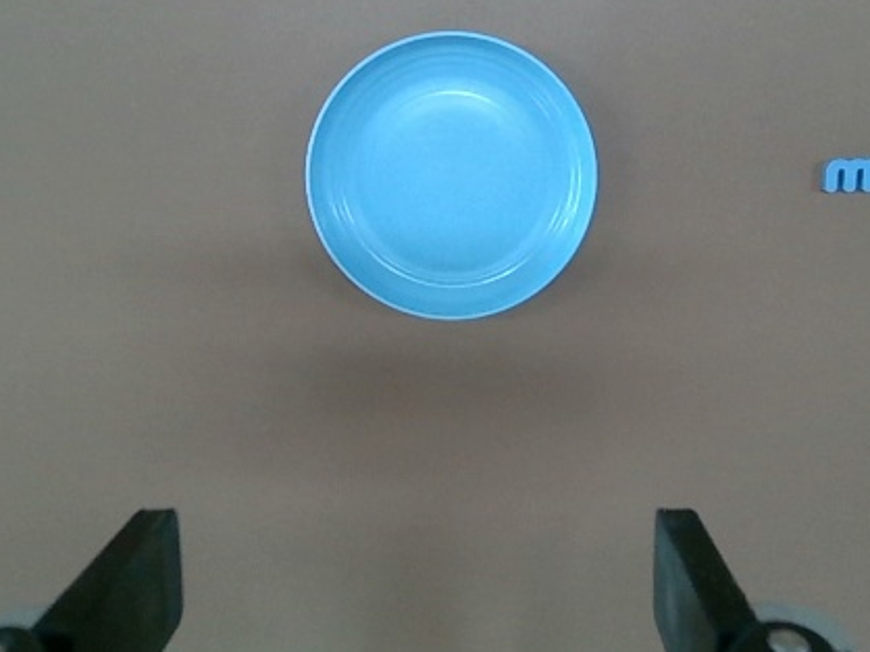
Check whether the blue plate measures more than 40 centimeters from side to side.
(a) Yes
(b) No
b
How far away does the blue plate sit from the point where this was shot?
(a) 11 centimeters
(b) 19 centimeters
(c) 32 centimeters
(d) 56 centimeters
d
